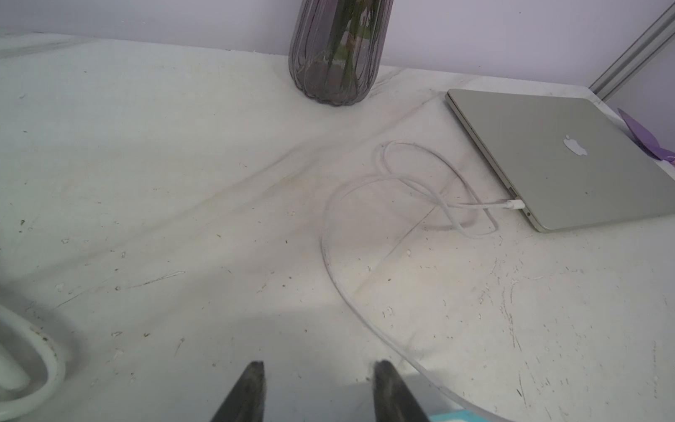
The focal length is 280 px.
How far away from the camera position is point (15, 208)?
0.169 m

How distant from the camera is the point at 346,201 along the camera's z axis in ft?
0.796

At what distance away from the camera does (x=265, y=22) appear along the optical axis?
0.354 m

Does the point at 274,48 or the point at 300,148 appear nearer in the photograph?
the point at 300,148

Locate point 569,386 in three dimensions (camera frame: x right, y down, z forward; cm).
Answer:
(16.5, 11.8, 20.5)

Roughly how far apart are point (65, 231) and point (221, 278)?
0.102 metres

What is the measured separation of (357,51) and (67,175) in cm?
27.2

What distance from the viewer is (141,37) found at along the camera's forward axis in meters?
0.321

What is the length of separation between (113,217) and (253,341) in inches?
4.84

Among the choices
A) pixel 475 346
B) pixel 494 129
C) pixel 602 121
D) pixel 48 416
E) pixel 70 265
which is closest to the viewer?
pixel 48 416

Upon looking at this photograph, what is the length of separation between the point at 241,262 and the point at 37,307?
0.110 meters

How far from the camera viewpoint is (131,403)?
0.442ft

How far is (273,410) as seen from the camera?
149mm

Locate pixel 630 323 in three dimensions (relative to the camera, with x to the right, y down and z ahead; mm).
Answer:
(253, 91, 253)

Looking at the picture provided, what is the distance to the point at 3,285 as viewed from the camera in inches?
5.73

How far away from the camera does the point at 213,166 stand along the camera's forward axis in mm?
227

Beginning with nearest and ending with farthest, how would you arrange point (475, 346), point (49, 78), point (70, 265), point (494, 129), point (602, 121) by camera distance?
point (70, 265), point (475, 346), point (49, 78), point (494, 129), point (602, 121)

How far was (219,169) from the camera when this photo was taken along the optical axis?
0.226m

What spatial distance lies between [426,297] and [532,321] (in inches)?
3.55

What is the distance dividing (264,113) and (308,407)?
0.767 feet

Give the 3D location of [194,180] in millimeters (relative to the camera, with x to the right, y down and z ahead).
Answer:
(-112, -22, 214)

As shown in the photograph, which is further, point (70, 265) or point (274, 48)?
point (274, 48)

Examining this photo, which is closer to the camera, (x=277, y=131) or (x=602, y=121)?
(x=277, y=131)
